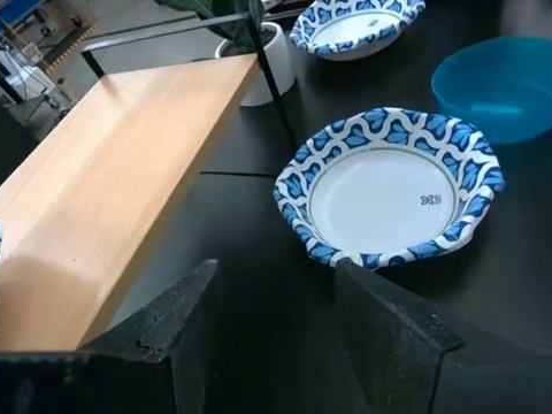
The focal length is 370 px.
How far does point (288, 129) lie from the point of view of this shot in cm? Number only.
36.8
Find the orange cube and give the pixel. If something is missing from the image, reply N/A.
N/A
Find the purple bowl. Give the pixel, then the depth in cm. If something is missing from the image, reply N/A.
N/A
